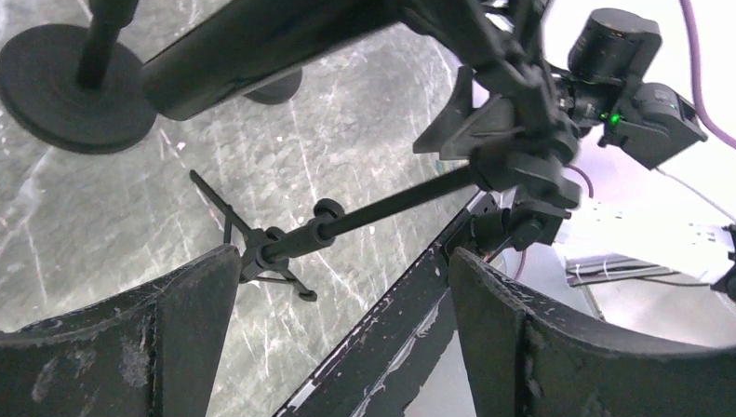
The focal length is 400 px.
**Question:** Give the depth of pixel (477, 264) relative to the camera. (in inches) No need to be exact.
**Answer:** approximately 5 inches

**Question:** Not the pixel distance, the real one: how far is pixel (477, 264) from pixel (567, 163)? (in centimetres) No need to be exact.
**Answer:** approximately 6 centimetres

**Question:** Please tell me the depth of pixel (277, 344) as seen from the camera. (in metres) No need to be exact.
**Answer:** approximately 0.38 metres

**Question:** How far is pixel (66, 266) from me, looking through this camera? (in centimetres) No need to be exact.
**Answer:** approximately 29 centimetres

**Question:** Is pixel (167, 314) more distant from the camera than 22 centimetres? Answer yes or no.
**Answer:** no

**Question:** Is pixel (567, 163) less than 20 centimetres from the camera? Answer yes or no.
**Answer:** yes

